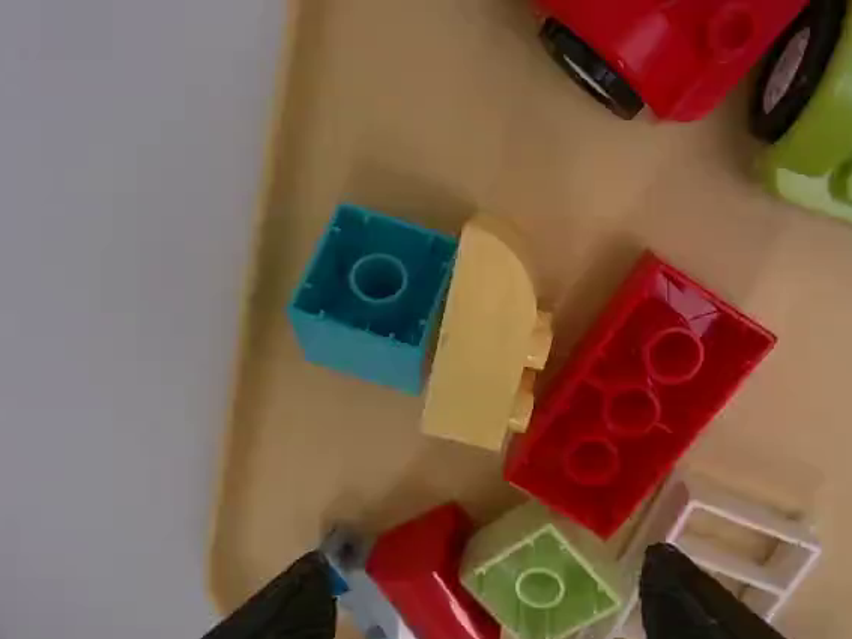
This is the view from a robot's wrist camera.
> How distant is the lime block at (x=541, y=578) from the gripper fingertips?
The gap from the gripper tips to the lime block at (x=541, y=578) is around 73mm.
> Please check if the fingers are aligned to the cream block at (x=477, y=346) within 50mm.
Yes
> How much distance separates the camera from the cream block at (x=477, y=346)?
The z-distance from the camera to the cream block at (x=477, y=346) is 130mm.
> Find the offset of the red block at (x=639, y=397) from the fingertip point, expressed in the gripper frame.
Reaching the red block at (x=639, y=397) means the fingers travel 36mm to the right, 4mm up and 54mm forward.
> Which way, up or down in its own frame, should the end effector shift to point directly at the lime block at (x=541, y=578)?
In the end effector's frame, pointing straight at the lime block at (x=541, y=578) requires the gripper to move down.
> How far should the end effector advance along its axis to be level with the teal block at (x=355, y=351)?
Along the gripper's pointing direction, the teal block at (x=355, y=351) lies ahead of the fingertips by 56mm.
